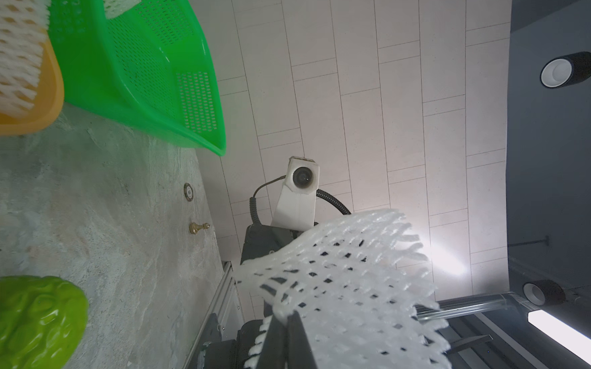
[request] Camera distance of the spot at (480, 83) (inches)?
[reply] 26.1 inches
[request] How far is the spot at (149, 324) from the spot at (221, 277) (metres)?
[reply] 0.311 metres
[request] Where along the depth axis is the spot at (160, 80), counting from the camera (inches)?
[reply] 17.6 inches
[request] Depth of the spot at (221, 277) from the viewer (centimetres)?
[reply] 60.6 centimetres
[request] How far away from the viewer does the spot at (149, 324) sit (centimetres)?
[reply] 30.0 centimetres
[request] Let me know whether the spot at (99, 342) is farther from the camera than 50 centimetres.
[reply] no
